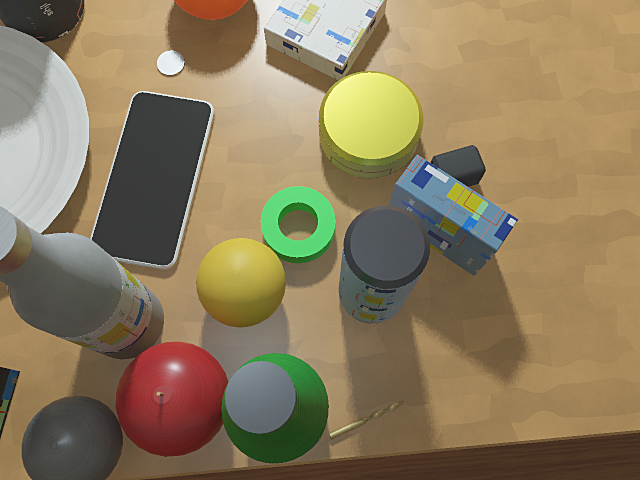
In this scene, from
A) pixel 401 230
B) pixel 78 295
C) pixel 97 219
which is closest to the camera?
pixel 78 295

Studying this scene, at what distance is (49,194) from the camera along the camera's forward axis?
0.541 m

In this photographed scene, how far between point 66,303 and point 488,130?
1.223 ft

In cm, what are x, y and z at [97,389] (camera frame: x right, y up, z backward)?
(-17.0, -11.4, -51.2)

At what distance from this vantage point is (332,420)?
0.504 meters

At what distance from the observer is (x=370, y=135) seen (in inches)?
21.00

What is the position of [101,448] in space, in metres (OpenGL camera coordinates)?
(-0.146, -0.140, -0.448)

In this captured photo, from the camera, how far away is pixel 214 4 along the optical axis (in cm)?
55.9

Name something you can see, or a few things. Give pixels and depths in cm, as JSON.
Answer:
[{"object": "bottle", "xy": [77, 291], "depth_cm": 37.0}, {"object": "coin", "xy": [170, 63], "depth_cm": 59.0}]

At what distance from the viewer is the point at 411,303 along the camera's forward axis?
530mm

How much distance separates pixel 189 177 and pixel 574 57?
35.4 centimetres

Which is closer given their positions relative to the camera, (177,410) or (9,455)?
(177,410)

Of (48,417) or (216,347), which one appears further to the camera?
(216,347)

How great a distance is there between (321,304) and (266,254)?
72mm

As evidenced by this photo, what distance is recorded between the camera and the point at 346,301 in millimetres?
493

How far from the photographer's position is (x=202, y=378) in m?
0.450

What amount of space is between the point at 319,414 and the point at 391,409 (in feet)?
0.515

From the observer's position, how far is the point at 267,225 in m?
0.529
